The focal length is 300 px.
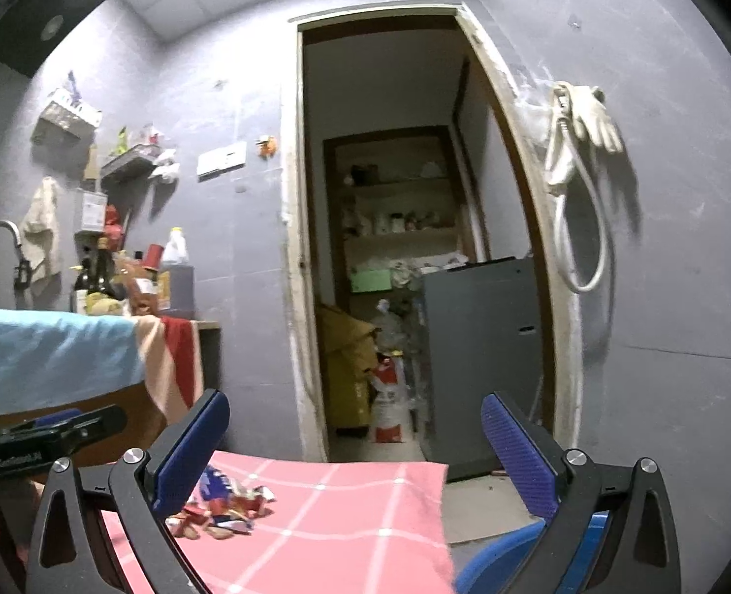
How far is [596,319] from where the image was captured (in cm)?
65.2

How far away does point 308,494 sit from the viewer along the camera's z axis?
0.322m

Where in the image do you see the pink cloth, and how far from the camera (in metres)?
[355, 527], 0.238 metres

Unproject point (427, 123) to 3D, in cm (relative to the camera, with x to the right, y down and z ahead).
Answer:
(48.4, -132.9, 202.0)

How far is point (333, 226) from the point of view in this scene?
80.12 inches

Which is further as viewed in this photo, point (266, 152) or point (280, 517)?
point (266, 152)

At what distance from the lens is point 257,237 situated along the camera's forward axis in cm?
77.6

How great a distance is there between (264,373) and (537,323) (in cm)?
99.9

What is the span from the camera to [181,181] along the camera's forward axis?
2.686 feet

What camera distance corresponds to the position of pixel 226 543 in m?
0.203

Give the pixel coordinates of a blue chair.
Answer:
(507, 561)

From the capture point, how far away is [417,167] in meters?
2.076

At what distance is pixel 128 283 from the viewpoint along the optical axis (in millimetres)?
616

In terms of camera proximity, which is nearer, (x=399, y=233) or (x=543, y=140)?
(x=543, y=140)

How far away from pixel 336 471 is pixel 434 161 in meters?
2.172

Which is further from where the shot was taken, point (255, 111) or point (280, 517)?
point (255, 111)

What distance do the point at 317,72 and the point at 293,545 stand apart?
201.1 cm

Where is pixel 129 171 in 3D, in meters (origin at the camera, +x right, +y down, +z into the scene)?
(-0.861, -0.473, 0.791)

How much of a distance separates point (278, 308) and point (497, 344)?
793 millimetres
